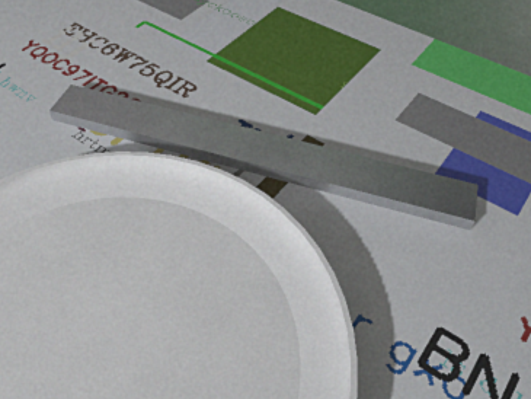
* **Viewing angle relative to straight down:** 40 degrees
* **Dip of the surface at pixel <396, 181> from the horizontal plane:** 0 degrees
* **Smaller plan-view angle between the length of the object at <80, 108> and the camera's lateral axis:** 17 degrees
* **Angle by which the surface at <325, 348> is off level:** 22 degrees
